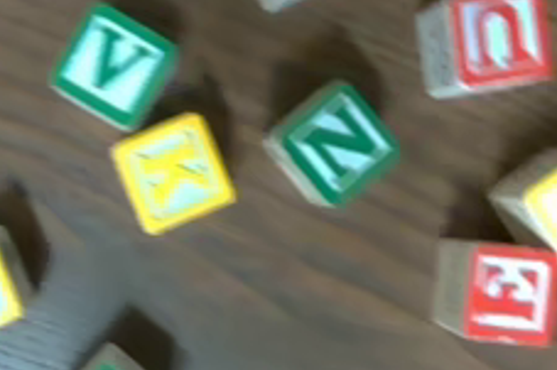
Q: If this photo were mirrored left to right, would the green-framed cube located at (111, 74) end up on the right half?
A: yes
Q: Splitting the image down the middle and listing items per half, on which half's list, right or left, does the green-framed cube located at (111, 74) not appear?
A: right
